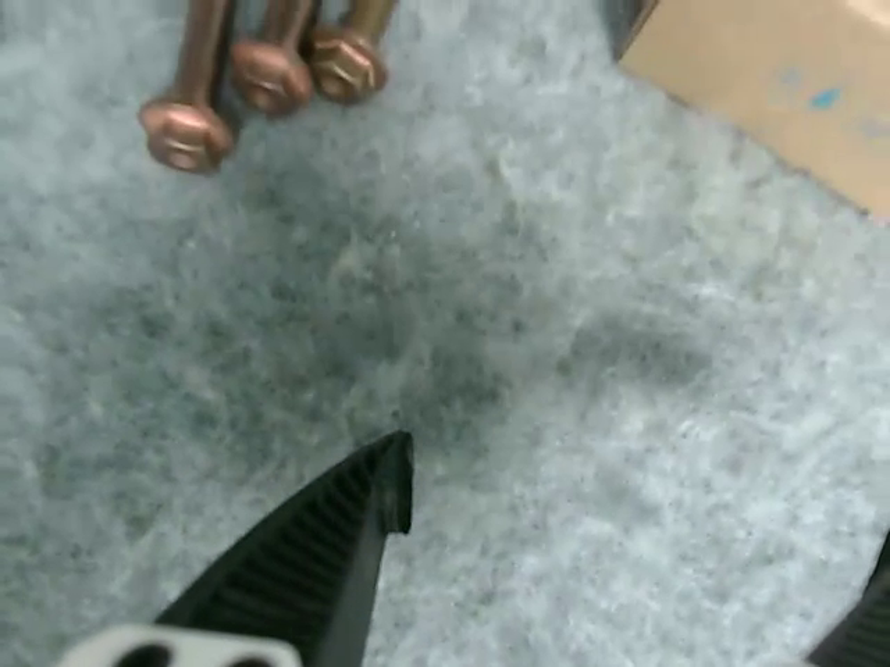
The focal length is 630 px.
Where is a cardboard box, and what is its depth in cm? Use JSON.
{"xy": [793, 70], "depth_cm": 14.2}
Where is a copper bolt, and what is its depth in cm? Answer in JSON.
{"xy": [189, 139], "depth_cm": 14.1}
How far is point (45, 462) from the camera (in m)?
0.138
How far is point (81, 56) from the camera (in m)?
0.151
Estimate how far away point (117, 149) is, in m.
0.149
